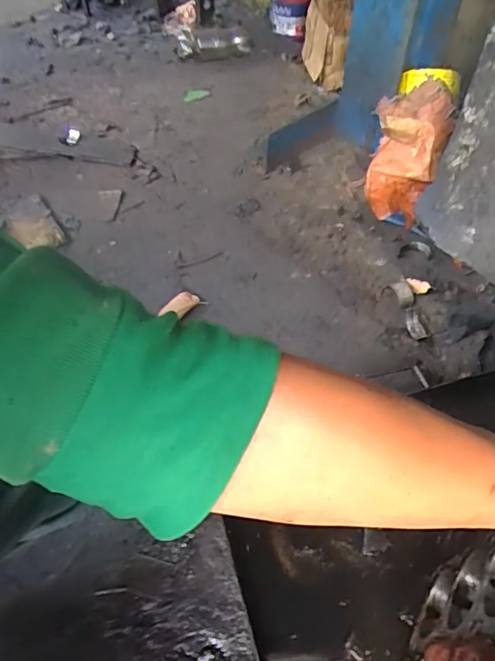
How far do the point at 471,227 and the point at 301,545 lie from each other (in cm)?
77.6

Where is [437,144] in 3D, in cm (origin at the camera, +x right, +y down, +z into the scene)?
(47.2, -46.0, 120.8)

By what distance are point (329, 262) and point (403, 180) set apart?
33.9cm

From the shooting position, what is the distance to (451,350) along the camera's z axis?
3.298 ft

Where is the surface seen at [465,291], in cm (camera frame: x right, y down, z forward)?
(48.4, -8.7, 108.2)

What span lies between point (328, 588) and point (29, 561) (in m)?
0.46

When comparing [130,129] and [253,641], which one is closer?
[253,641]

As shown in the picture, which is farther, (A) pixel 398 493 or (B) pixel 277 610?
(B) pixel 277 610

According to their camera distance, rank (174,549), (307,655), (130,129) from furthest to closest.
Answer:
(130,129), (174,549), (307,655)

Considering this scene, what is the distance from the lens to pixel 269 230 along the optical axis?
4.166 feet

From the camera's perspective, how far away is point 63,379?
6.68 inches

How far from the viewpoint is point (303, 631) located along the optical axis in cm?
68.9

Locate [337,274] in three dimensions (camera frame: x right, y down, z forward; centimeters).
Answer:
(21.1, -13.0, 114.0)

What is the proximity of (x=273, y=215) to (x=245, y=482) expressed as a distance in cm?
116.0

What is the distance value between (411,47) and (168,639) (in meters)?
1.44

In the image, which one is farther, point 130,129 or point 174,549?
point 130,129

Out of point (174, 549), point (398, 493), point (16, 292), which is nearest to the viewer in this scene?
point (16, 292)

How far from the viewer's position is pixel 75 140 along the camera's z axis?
4.757 feet

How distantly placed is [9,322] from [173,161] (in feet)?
4.73

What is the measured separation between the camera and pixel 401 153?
126.2 cm

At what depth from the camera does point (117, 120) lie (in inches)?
64.64

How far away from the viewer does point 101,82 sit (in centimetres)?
184.1

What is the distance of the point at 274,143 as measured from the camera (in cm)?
134.2
